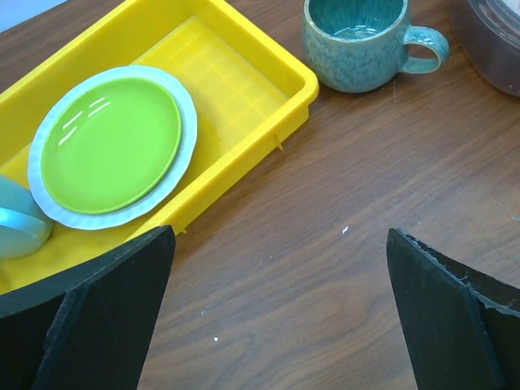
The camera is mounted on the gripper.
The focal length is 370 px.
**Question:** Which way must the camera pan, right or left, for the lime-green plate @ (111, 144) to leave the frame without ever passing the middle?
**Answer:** right

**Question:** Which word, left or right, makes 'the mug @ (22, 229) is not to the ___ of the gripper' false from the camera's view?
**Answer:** left

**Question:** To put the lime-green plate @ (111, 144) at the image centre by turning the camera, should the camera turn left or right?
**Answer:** left

